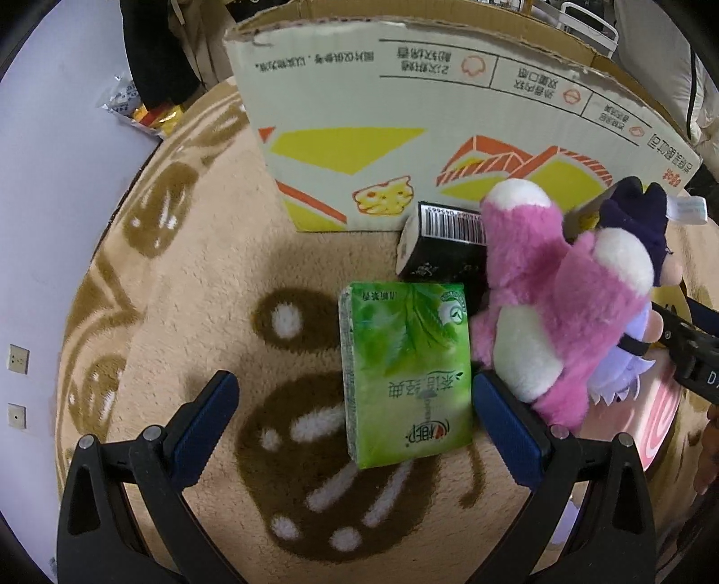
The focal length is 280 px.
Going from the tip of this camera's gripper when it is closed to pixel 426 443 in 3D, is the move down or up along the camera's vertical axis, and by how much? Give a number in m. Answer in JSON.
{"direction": "down", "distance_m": 0.024}

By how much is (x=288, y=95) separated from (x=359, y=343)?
0.298ft

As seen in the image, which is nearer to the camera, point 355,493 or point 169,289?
point 355,493

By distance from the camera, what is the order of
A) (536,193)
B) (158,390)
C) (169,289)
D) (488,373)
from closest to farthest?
(536,193) < (488,373) < (158,390) < (169,289)

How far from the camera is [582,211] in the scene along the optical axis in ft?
0.36

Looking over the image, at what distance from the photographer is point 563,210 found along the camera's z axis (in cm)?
11.3

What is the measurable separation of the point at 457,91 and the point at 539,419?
0.11 meters

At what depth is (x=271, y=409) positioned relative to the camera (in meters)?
0.13

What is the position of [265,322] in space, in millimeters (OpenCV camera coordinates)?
(-48, 16, 142)

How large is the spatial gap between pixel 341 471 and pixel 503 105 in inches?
6.67

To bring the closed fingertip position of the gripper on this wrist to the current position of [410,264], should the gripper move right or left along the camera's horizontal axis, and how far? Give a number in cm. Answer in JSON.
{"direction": "right", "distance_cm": 2.4}

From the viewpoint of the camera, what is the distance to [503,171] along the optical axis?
98mm

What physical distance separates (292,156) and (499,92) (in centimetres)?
8.1

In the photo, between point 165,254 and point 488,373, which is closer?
point 488,373

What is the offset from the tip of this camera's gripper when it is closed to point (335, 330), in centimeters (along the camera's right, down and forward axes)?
(-1.0, -1.6, 0.7)

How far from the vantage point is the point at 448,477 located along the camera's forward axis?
11.4 centimetres

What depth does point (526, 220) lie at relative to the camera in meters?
0.07

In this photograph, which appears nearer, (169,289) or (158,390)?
(158,390)

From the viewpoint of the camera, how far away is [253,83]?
0.217 ft

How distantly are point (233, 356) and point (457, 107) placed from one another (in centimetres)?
15.4

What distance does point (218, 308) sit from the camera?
148 mm

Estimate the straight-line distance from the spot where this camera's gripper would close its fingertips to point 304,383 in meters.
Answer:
0.03

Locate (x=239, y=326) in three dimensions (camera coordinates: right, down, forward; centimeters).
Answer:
(-6.4, 1.8, 14.3)

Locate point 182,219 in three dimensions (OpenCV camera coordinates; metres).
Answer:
(-0.137, -0.059, 0.183)

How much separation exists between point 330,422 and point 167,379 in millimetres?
105

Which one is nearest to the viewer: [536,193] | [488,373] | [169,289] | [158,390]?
[536,193]

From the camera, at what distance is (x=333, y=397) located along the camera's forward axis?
0.419ft
